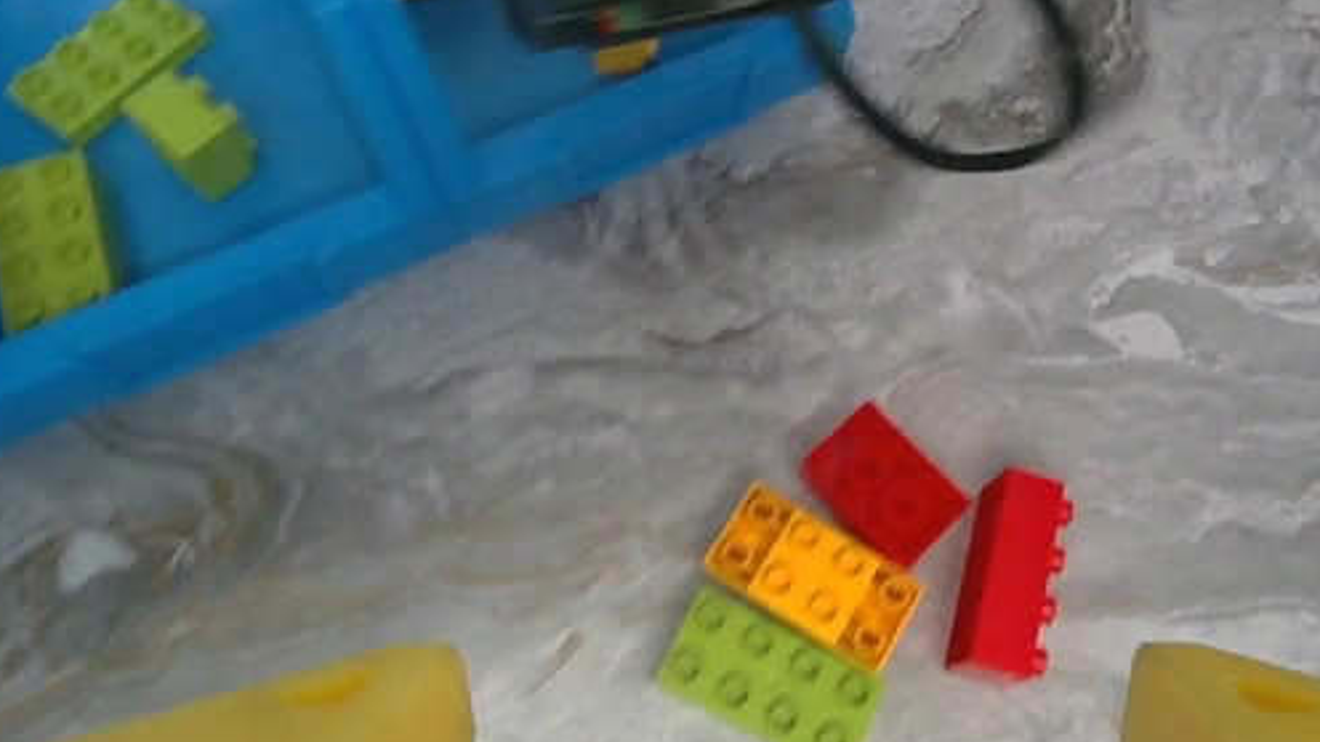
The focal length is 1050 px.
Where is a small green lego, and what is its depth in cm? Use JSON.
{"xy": [43, 227], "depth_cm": 33.8}
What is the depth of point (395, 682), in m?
0.080
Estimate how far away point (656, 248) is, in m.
0.384
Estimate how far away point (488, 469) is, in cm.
34.6
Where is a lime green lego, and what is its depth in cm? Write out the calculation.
Pixel: (735, 666)
Edge pixels: (679, 633), (865, 731)
Apparent size = sqrt((865 - 679)^2 + (731 - 633)^2) = 210 px
Actual size: about 6.2 cm
Depth = focal length * actual size / apparent size = 1050 * 6.2 / 210 = 31.0 cm
